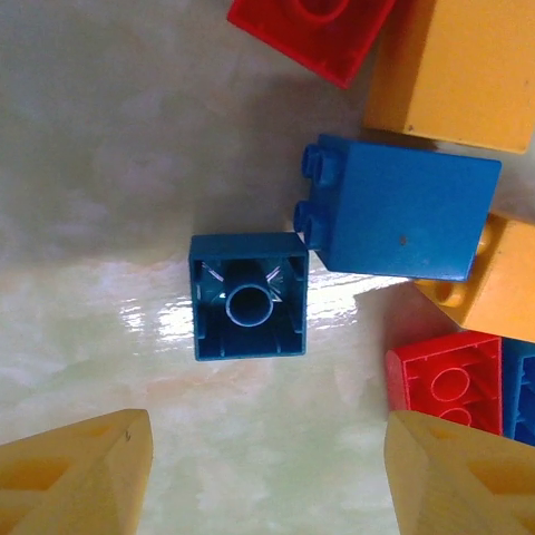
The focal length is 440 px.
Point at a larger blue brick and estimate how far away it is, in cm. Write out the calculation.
Location: (388, 211)
Edge pixels: (308, 199), (482, 226)
Size in pixels = sqrt((482 - 308)^2 + (226 - 199)^2) = 176 px
Real size ≈ 4.5 cm
Distance = focal length * real size / size in pixels = 440 * 4.5 / 176 = 11.2 cm
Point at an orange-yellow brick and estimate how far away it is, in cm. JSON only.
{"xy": [465, 69], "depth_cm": 9.6}
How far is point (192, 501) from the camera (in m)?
0.172
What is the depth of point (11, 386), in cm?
14.5
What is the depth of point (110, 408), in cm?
15.3
